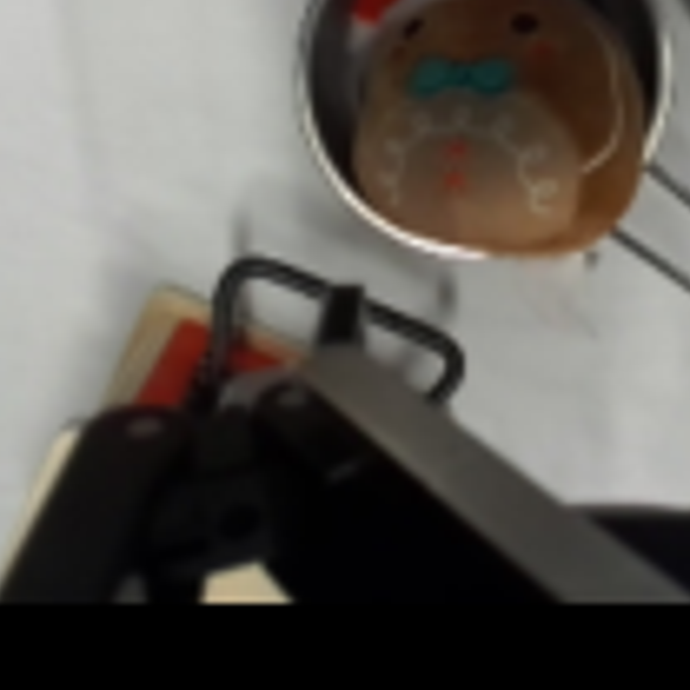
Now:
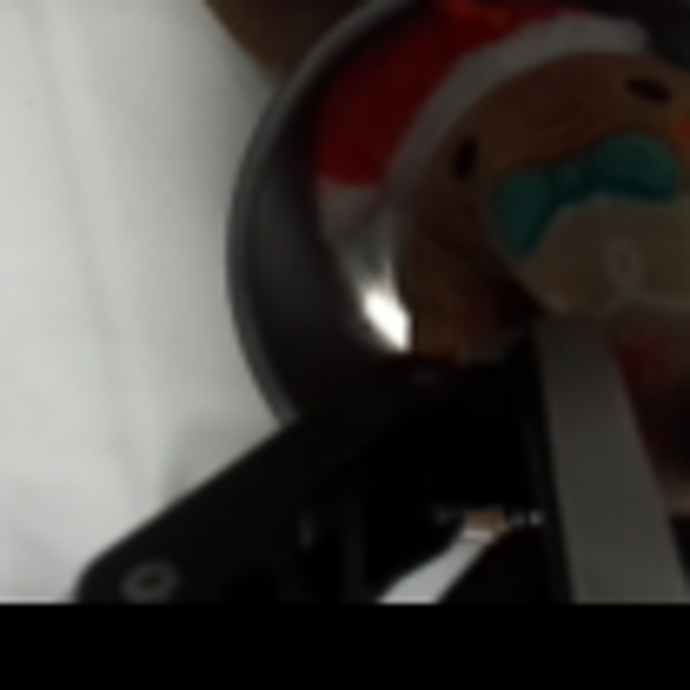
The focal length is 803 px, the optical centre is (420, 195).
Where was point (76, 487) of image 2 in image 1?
[180, 212]
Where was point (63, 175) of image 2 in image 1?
[189, 4]
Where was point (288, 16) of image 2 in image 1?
out of view
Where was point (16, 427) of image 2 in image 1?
[145, 169]
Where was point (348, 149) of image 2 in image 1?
[374, 0]
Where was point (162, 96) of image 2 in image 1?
out of view
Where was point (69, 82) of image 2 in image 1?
out of view
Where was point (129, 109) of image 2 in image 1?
out of view
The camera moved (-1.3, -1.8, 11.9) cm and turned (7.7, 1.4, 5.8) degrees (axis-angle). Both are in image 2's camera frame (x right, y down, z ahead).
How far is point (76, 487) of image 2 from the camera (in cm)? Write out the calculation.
In image 1: (180, 212)
Lens distortion: small
Without the rotation = (180, 212) rotated by (-7.7, -1.4, -5.8) degrees = (163, 347)
Parallax in y = 347 - 487 = -140 px
Pixels from centre = 347 - 195 = 152 px
Depth = (focal length * move down - pixels from centre * move ahead) / parallax = (803 * (-1.8) - 152 * 11.9) / (-140) = (-1445.4 - 1808.8) / (-140) = -3254.2 / (-140) = 23.2 cm
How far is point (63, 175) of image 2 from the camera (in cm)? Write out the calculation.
In image 1: (189, 4)
Lens distortion: small
Without the rotation = (189, 4) rotated by (-7.7, -1.4, -5.8) degrees = (160, 139)
Parallax in x = 160 - 63 = 97 px
Pixels from centre = 160 - 420 = -260 px
Depth = (focal length * move right - pixels from centre * move ahead) / parallax = (803 * (-1.3) - (-260) * 11.9) / 97 = (-1043.9 - (-3094)) / 97 = 2050.1 / 97 = 21.1 cm
